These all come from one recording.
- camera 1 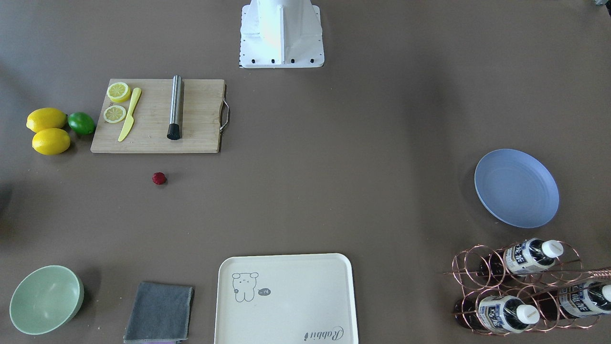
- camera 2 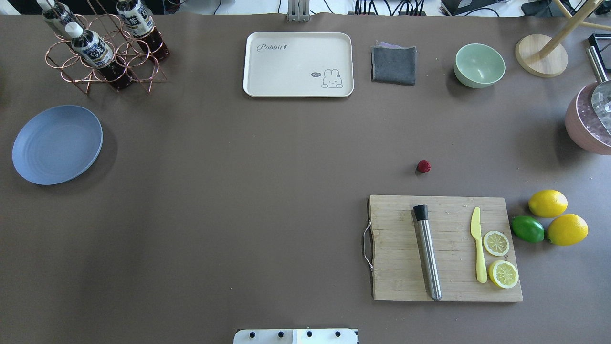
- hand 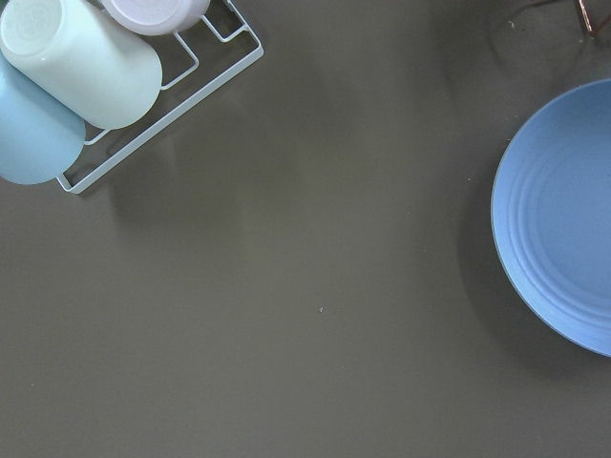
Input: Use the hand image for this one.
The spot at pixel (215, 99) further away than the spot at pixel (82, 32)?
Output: Yes
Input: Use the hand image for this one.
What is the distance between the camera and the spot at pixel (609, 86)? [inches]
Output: 14.0
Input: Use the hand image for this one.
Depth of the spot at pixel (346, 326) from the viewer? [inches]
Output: 15.2
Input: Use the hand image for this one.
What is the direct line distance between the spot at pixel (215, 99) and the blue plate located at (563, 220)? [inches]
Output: 12.9
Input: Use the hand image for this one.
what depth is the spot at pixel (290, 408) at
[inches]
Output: 15.1
